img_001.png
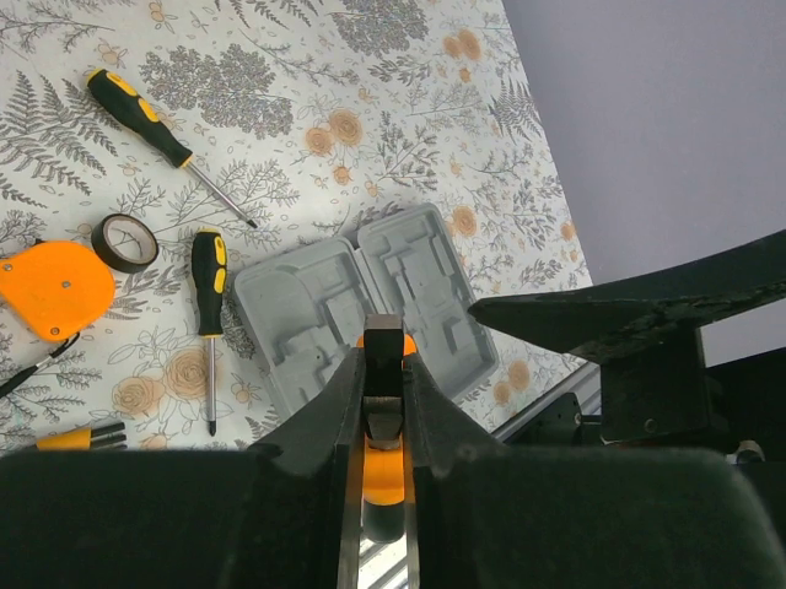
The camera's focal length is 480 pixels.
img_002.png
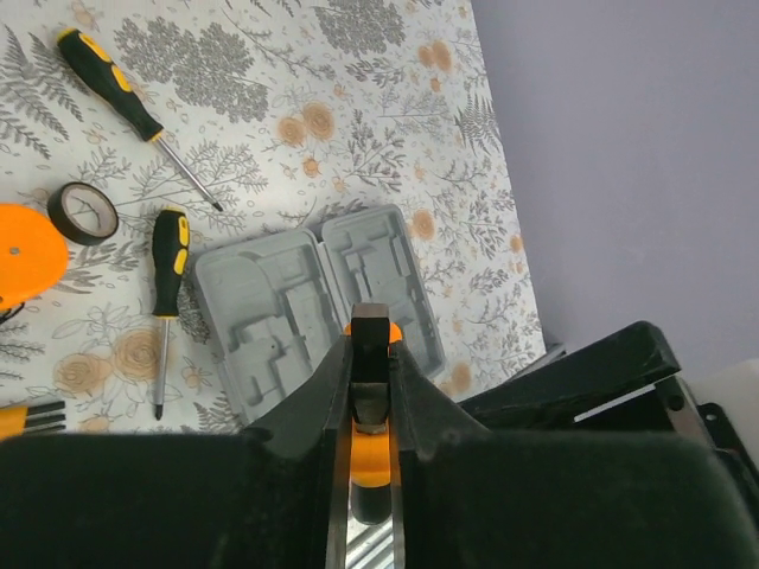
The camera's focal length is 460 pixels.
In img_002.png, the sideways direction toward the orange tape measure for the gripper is left.
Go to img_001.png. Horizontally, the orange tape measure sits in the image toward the left.
